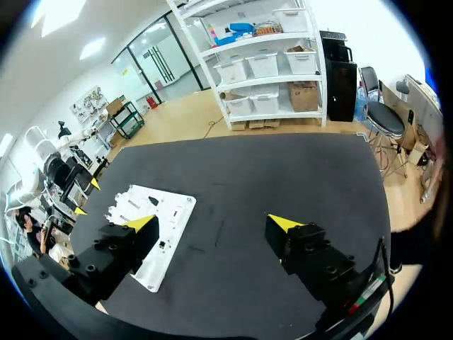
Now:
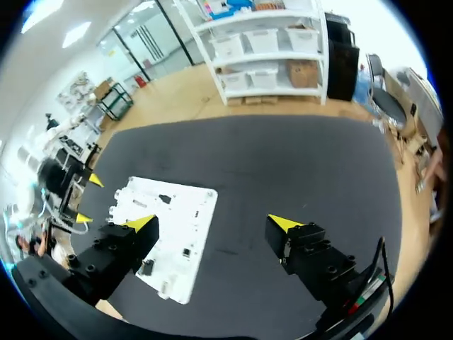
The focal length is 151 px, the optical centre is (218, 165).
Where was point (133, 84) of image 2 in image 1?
[145, 105]
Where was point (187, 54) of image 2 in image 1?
[197, 79]
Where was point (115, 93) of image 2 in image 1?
[127, 111]
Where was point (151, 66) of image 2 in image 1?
[162, 87]
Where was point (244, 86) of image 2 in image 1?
[247, 111]
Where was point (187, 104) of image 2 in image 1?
[194, 127]
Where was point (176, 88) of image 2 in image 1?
[185, 112]
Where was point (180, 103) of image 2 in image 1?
[188, 126]
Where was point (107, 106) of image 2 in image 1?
[119, 123]
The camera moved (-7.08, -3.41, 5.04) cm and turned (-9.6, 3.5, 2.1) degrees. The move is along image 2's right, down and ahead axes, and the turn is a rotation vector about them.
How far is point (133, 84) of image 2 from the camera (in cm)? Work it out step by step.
Match in image 1: (145, 105)
Lens distortion: too large to triangulate
Depth ~ 309.9 cm
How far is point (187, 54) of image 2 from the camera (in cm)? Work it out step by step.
Match in image 1: (197, 79)
Lens distortion: too large to triangulate
Depth ~ 246.0 cm
